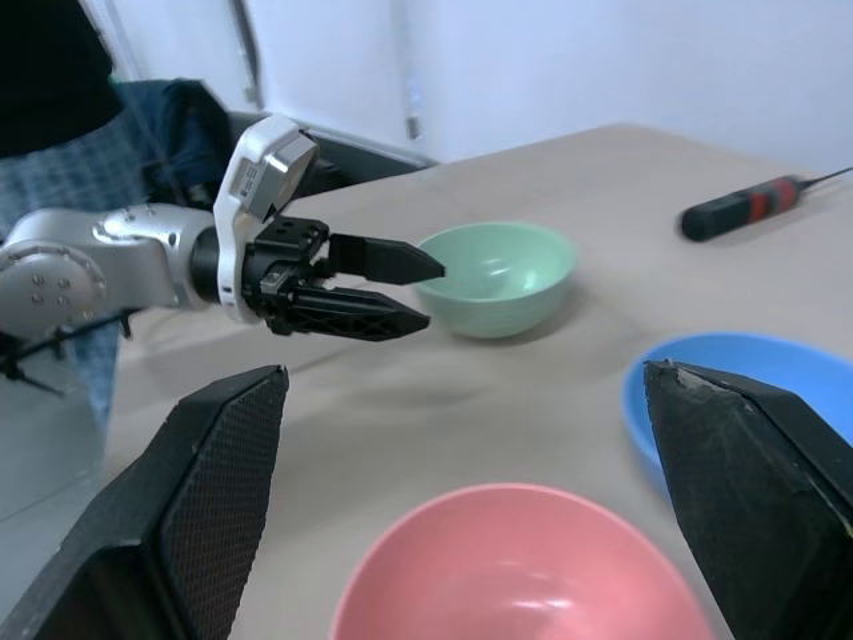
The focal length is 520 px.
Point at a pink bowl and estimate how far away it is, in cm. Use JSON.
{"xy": [519, 574], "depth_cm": 24.4}
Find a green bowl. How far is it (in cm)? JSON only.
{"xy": [499, 275], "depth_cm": 45.9}
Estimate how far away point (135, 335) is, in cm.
46.5
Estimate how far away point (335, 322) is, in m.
0.279
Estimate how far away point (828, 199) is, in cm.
55.5
